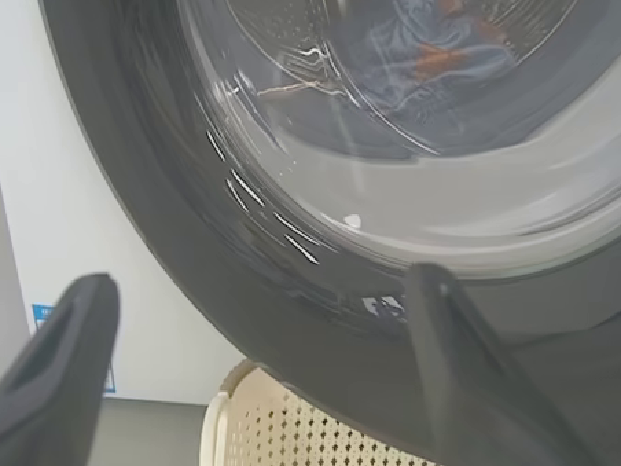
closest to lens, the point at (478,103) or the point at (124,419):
The point at (478,103)
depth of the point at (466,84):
0.510 metres
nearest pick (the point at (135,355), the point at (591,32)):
The point at (591,32)
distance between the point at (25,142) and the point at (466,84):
0.339 metres
